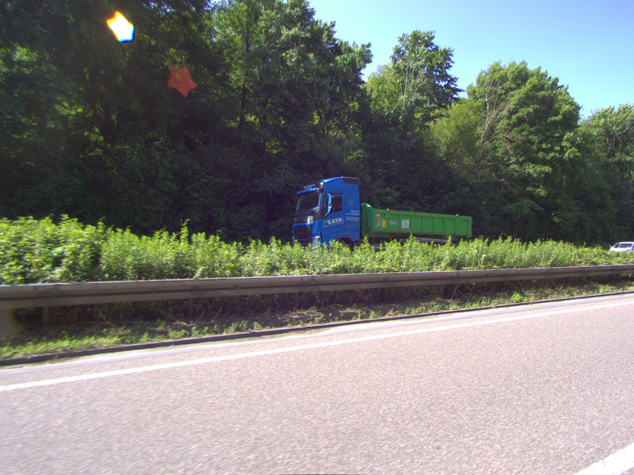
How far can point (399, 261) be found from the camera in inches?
388

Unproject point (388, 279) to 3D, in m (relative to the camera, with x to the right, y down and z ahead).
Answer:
(1.54, 0.87, 8.33)

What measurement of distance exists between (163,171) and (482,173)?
88.3 feet

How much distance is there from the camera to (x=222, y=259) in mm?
7259

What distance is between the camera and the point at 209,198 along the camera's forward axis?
76.9 ft

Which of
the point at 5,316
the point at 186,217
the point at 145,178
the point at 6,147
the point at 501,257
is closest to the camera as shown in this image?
the point at 5,316

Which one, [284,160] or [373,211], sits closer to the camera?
[373,211]

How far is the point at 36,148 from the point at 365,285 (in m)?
19.7

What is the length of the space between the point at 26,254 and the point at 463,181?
37.2m

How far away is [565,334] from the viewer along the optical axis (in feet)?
21.0

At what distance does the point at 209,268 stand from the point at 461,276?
6.04 metres

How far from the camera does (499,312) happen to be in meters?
8.21

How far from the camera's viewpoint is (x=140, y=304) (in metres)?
6.30

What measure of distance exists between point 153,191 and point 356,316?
17527 mm

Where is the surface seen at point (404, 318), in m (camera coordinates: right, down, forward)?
(1.69, 1.51, 7.49)

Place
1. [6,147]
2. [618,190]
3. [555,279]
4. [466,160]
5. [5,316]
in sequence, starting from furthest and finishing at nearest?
[618,190] > [466,160] > [6,147] > [555,279] > [5,316]

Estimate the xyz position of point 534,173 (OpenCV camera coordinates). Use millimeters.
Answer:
(21303, -6040, 37904)

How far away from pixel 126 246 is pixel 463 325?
596 cm

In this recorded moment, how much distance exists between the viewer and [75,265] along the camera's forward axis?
602 cm

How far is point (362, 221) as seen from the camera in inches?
677

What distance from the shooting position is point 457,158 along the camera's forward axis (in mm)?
32953

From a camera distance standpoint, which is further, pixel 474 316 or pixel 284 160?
pixel 284 160

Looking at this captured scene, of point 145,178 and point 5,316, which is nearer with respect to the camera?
point 5,316
